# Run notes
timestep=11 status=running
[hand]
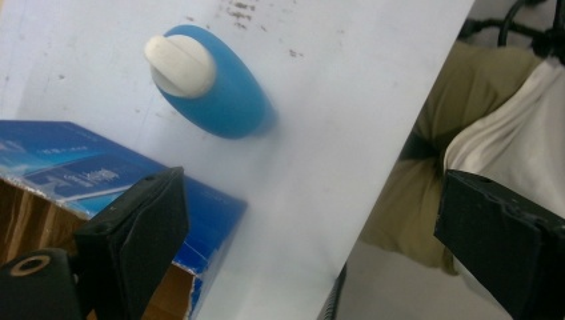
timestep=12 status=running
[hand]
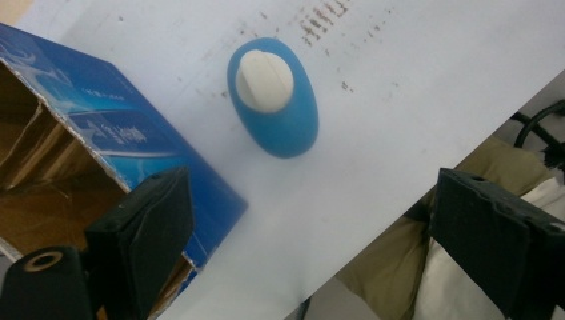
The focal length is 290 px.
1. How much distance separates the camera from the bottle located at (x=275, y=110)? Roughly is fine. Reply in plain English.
Roughly 0.17 m from the viewpoint.
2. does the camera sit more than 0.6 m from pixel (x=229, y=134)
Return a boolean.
False
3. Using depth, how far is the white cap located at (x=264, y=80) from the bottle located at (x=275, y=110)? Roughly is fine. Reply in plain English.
0.02 m
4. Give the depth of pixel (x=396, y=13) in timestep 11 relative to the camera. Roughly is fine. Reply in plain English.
0.33 m from the camera.
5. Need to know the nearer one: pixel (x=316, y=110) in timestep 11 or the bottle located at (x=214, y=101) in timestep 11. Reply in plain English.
That's the bottle located at (x=214, y=101) in timestep 11.
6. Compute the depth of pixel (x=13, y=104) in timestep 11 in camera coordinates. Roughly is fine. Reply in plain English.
I'd say 0.36 m.
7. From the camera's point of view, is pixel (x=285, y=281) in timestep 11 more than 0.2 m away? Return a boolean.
True
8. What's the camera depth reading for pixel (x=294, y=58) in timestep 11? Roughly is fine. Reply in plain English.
It's roughly 0.34 m from the lens.
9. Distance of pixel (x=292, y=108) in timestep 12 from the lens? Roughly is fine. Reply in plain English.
The depth is 0.17 m.
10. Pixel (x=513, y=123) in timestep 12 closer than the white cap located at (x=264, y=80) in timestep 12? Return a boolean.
False
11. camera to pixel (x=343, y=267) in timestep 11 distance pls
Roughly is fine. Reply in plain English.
Close to 0.36 m.
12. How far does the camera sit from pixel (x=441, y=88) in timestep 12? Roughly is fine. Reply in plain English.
Its depth is about 0.34 m.
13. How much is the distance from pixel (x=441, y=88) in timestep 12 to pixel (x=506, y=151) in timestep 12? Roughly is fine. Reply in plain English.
That's roughly 0.22 m.
